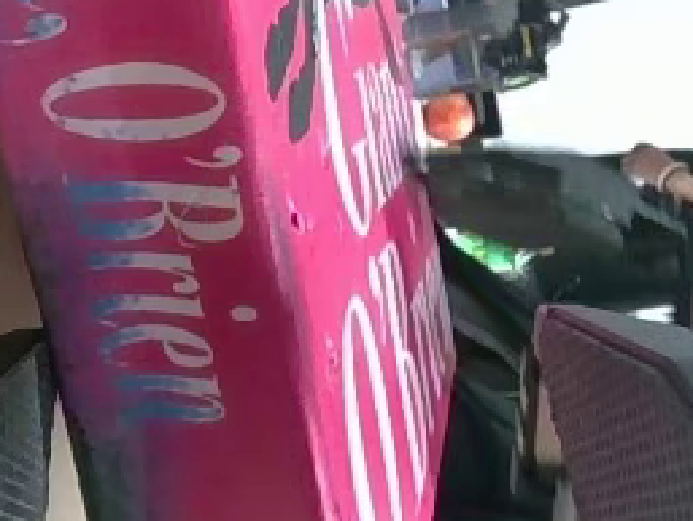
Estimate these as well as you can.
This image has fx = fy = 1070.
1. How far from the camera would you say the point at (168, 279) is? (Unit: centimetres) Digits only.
9.4
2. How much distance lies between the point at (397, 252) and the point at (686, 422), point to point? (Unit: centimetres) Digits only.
10.2
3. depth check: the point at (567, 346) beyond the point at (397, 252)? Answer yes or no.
No
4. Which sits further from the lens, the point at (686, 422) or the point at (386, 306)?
point at (386, 306)
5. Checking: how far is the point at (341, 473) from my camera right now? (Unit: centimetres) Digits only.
10.5
